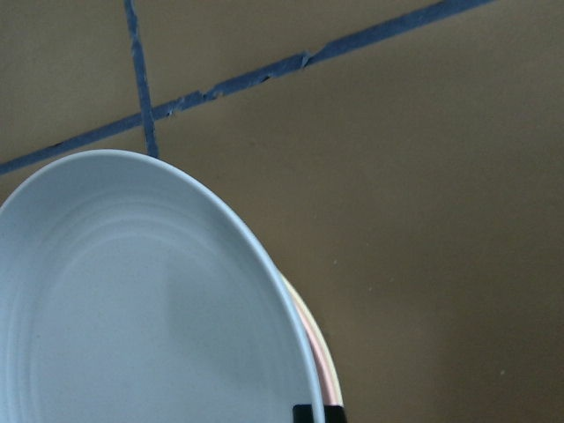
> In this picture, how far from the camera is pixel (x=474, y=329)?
20.8cm
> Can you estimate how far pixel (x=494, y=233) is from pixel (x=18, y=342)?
26.2cm
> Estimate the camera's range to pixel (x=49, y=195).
20.3cm
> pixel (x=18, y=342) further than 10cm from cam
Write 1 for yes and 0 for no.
1
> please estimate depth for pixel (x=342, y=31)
24.2cm
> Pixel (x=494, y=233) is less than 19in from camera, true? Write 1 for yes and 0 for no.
1
